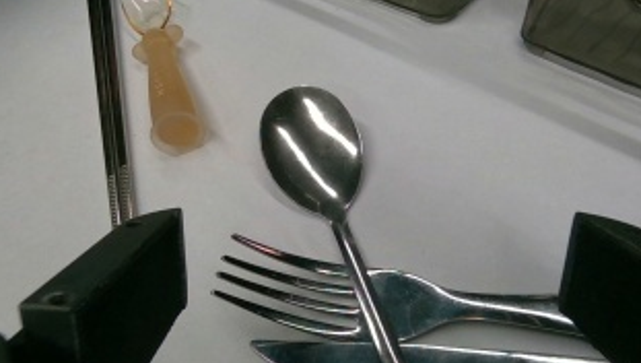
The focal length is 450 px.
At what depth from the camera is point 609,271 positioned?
7.8 cm

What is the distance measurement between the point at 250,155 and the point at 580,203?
0.388 ft

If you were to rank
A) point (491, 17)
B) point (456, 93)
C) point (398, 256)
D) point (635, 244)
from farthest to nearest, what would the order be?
1. point (491, 17)
2. point (456, 93)
3. point (398, 256)
4. point (635, 244)

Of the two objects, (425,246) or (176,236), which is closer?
(176,236)

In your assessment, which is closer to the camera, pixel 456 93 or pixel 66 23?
pixel 456 93

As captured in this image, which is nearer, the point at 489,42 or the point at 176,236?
the point at 176,236

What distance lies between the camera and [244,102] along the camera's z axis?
7.79 inches

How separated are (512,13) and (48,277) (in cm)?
22.4

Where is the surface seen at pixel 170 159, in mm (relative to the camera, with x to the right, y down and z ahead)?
(-61, -9, 183)

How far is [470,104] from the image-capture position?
7.01 inches

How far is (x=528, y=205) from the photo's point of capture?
0.15 m

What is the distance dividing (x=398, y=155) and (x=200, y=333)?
0.09 m

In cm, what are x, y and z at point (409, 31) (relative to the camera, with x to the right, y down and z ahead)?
(4.2, -7.0, 21.3)

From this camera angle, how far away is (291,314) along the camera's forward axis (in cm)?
13.4

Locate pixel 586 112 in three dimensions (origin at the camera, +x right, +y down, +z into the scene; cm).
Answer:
(10.0, -2.6, 16.8)

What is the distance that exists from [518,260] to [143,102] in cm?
17.2

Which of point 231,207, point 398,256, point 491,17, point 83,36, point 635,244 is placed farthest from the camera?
point 83,36

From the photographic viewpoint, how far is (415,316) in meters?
0.13

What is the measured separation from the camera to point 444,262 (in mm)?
137

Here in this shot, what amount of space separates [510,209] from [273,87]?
11.3cm

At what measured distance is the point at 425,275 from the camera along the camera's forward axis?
5.34 inches

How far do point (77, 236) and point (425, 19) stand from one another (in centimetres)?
17.8

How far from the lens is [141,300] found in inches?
2.85
